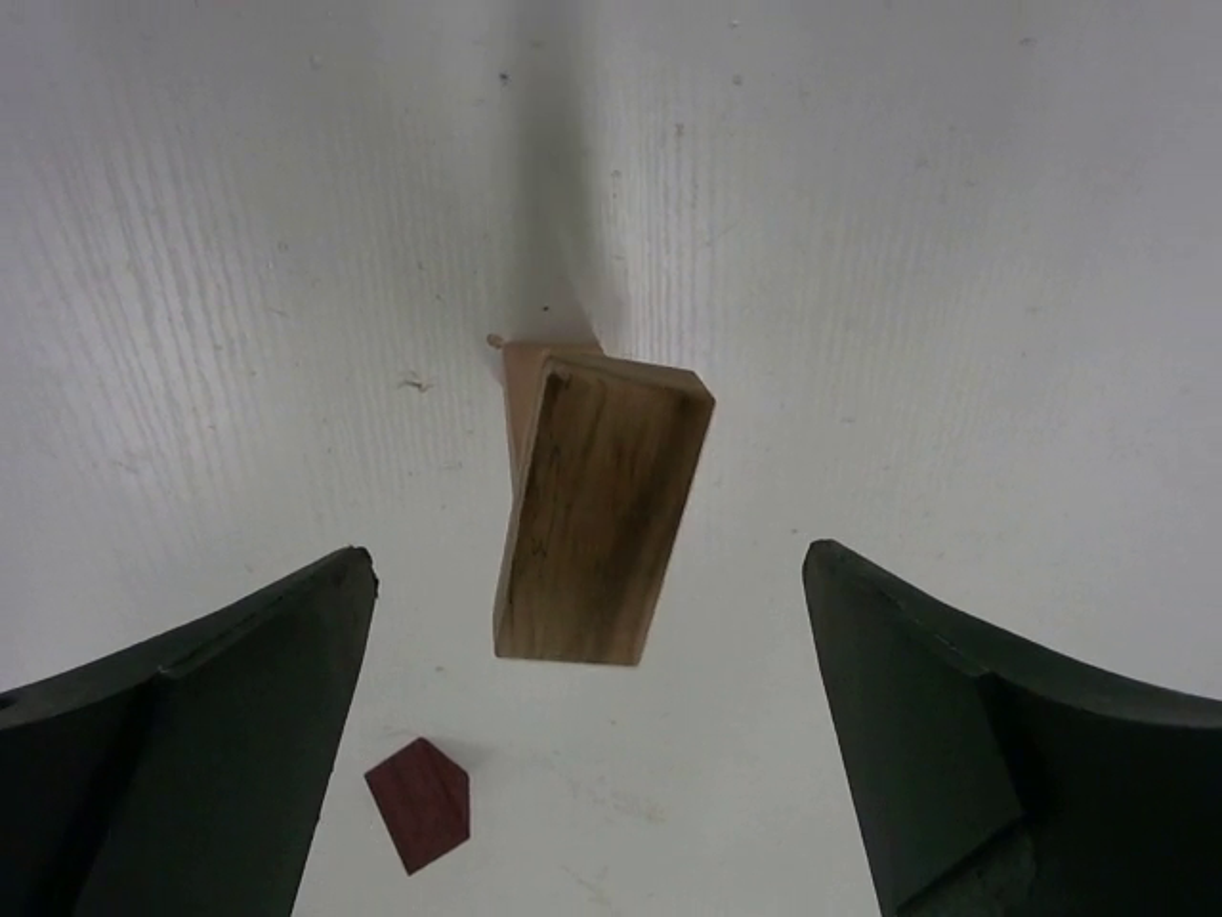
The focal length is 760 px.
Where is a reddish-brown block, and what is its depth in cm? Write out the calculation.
Position in the image: (422, 791)
Opposite edges: (401, 752), (450, 849)
Apparent size = sqrt((450 - 401)**2 + (849 - 752)**2) = 109 px
True size ~ 3.9 cm
Distance from the camera = focal length * true size / apparent size = 760 * 3.9 / 109 = 27.2 cm
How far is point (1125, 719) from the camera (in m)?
0.060
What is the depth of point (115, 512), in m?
0.226
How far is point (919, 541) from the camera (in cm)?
28.3
